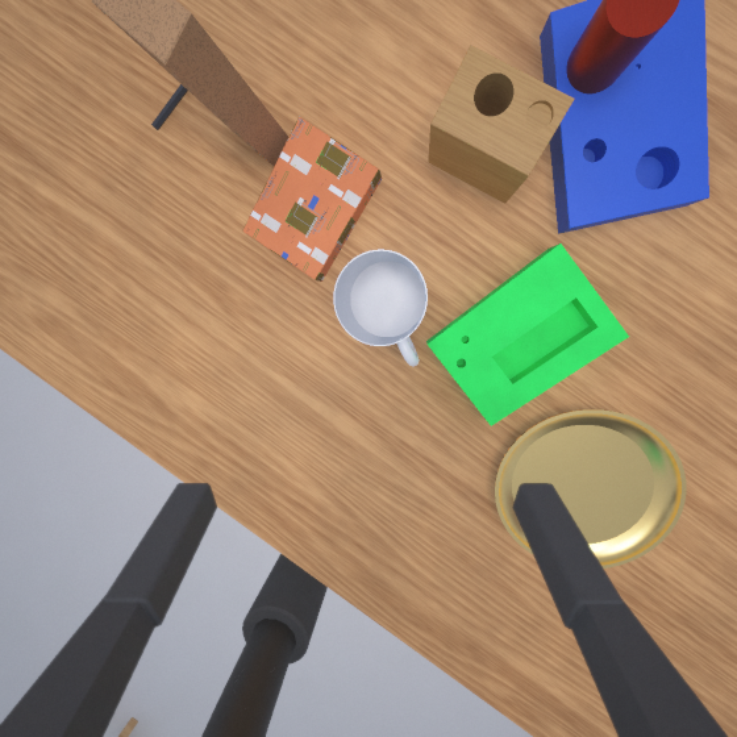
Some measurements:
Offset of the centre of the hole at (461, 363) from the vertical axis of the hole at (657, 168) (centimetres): 21.8
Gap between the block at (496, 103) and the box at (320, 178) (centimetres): 4.5
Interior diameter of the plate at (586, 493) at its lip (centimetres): 16.8
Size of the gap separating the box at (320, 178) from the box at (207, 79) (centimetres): 0.7
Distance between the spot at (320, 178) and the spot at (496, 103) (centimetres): 15.7
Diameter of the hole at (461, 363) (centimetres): 0.9
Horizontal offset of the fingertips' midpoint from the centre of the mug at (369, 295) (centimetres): 6.1
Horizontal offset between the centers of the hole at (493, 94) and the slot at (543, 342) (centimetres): 19.1
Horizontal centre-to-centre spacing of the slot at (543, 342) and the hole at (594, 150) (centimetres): 15.9
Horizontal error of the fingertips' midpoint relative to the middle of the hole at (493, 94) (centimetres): 20.9
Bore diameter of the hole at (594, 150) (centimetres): 1.8
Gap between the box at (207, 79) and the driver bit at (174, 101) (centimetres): 5.9
